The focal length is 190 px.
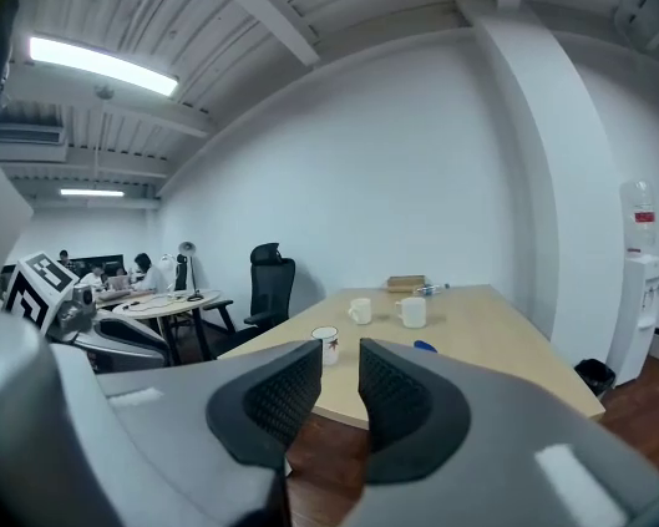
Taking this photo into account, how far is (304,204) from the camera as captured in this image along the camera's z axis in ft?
4.731

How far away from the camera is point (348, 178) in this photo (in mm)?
1239

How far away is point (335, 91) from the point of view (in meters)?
1.159

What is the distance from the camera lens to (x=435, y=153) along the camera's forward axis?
3.066ft

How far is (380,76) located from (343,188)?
927 mm

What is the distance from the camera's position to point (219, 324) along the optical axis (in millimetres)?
2391

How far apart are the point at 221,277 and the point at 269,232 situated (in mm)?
1024

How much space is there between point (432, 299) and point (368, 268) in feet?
1.649

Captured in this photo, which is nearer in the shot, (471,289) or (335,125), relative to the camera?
(471,289)

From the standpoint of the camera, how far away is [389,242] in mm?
1168

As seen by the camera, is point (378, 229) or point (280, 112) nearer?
point (378, 229)

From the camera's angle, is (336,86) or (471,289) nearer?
(471,289)

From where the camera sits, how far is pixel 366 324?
2.386 feet

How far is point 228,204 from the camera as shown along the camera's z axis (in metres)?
1.915

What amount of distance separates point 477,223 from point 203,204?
2.900 meters

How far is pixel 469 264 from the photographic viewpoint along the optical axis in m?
0.939

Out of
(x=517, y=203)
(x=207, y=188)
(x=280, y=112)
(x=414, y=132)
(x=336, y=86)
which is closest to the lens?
(x=517, y=203)

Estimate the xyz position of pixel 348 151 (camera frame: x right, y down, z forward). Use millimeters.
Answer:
(124, -802, 1203)

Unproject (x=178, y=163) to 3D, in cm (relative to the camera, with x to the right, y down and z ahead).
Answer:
(-255.9, -160.3, 246.1)

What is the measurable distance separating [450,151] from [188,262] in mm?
3428

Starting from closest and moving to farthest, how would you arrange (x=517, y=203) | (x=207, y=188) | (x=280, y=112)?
(x=517, y=203), (x=280, y=112), (x=207, y=188)

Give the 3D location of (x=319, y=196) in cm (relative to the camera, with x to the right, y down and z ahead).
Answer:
(-8.0, -50.8, 136.5)

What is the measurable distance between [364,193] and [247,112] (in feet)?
5.673
